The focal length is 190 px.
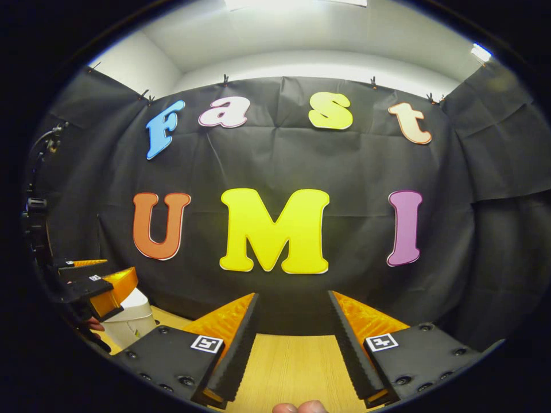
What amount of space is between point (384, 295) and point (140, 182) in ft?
3.957

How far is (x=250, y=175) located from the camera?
648 mm

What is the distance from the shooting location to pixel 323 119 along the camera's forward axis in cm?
67.7

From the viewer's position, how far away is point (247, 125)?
0.699 metres

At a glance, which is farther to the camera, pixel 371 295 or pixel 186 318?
pixel 186 318

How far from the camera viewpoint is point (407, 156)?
1.947 ft

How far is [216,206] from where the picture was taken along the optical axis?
644 mm

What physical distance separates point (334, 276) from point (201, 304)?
1.740ft

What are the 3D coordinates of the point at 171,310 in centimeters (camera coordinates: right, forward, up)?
(-50.5, 62.0, -53.7)

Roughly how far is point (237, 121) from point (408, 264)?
95.8 centimetres

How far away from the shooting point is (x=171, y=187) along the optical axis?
686 millimetres

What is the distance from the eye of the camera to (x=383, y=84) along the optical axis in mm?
702

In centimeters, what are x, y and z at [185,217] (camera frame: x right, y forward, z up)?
(-35.6, 65.5, -4.4)

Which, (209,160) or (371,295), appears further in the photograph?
(209,160)

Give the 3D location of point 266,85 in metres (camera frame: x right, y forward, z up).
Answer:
(-0.070, 0.738, 0.699)

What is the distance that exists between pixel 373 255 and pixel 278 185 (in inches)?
16.87

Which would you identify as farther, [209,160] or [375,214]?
[209,160]

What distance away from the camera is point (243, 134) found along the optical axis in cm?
68.6

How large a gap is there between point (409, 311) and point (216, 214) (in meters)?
0.913

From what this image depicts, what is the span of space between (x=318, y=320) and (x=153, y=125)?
1.338 metres

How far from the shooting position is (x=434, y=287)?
47.8 centimetres
